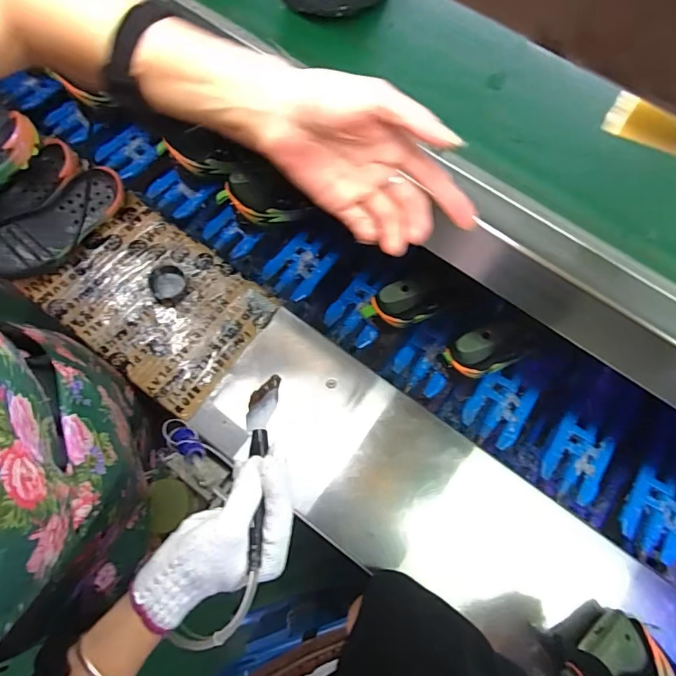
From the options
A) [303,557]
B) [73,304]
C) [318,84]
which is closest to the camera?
[318,84]

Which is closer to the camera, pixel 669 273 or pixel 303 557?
pixel 669 273

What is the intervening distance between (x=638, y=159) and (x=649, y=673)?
23.41 inches

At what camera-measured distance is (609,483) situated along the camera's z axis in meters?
0.901

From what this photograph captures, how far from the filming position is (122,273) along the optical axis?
76.1 cm

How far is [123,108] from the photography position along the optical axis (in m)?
0.861

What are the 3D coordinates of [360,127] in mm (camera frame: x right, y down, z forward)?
(15, -135, 286)

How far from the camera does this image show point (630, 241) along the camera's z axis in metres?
0.391

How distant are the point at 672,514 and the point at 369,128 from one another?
0.765 m

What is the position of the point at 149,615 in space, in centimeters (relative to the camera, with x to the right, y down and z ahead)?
(-14.6, 21.5, 36.7)

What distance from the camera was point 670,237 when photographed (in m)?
0.383

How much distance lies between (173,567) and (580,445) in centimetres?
62.5

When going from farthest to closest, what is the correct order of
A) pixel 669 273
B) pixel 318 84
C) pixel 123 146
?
pixel 123 146 → pixel 669 273 → pixel 318 84

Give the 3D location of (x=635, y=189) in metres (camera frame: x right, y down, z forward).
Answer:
(0.259, -0.129, 0.388)

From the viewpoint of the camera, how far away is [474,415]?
742 millimetres

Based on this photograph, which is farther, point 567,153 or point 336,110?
point 567,153

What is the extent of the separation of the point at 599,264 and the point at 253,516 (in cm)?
35.7

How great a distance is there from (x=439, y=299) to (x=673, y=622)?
0.546 metres

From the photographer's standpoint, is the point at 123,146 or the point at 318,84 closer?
the point at 318,84

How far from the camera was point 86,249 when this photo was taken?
765mm

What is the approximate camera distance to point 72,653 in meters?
0.381

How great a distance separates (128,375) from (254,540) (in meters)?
0.420

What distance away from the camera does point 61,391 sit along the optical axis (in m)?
0.424
